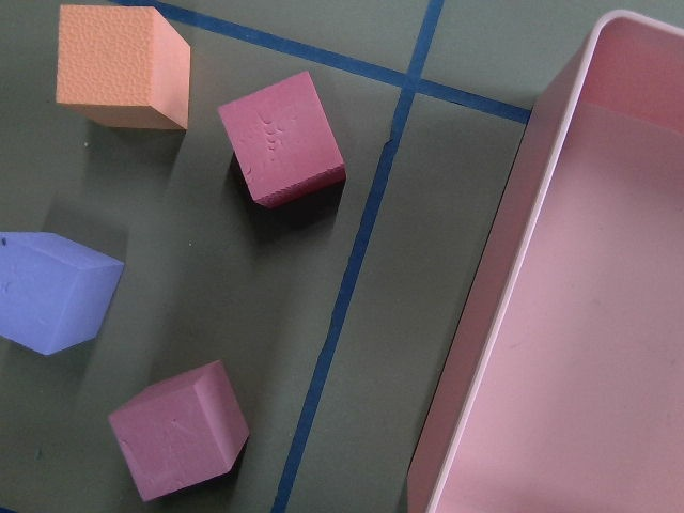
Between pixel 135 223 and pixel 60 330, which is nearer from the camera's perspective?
pixel 60 330

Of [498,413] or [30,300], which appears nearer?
[30,300]

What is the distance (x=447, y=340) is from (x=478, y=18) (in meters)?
0.231

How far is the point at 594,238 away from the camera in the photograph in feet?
1.149

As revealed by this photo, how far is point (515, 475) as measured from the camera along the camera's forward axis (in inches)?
14.09

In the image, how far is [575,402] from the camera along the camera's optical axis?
355mm

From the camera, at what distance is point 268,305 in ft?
1.191

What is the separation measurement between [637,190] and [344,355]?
239 mm

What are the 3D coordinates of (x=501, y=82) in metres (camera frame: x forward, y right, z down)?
(0.351, 0.112, -0.122)

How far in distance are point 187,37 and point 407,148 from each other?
179 millimetres

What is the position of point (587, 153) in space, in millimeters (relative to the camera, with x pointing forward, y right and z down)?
(348, 172, -72)

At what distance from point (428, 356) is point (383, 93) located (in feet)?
0.632

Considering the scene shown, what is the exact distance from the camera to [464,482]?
1.180 ft

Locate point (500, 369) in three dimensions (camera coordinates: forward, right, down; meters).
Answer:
(0.356, 0.113, 0.082)

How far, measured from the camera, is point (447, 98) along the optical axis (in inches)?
13.88

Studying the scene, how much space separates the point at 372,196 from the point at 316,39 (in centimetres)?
12.0

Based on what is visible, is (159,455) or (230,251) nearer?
(159,455)

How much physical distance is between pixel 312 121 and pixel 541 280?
0.642 ft

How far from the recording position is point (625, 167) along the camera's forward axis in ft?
1.140

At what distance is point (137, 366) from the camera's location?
0.369 meters

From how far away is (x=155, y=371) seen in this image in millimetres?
368
